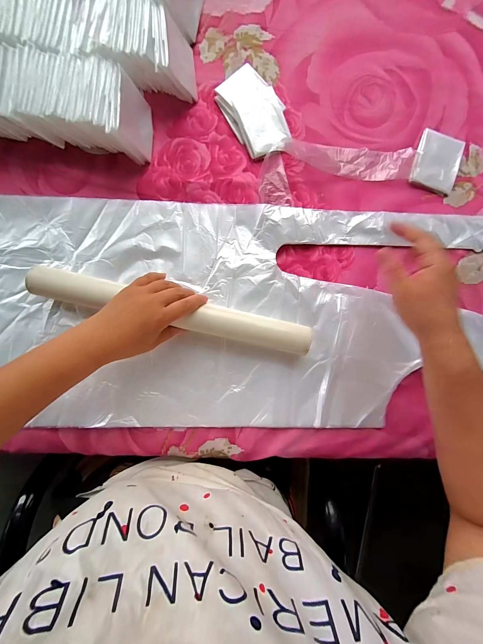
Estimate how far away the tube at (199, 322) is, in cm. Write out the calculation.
Opposite edges: (25, 277), (311, 343)
Actual span ≈ 38.4 cm
Span in pixels = √((311 − 25)² + (343 − 277)²) = 294 px
Focal length ≈ 260 px
Distance from the camera = focal length × actual span ÷ span in pixels = 260 × 38.4 ÷ 294 = 34.0 cm
